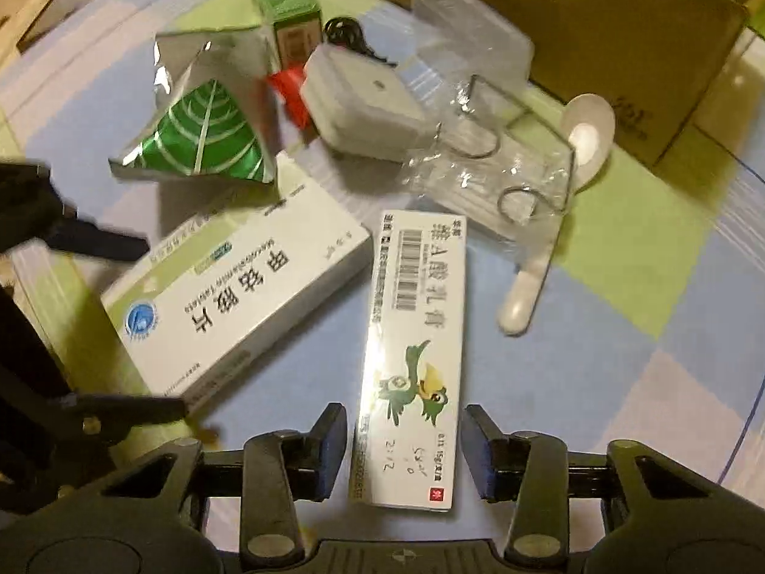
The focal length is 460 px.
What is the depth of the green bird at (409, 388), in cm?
17.8
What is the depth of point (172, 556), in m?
0.050
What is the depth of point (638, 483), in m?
0.069
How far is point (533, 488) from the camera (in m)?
0.074
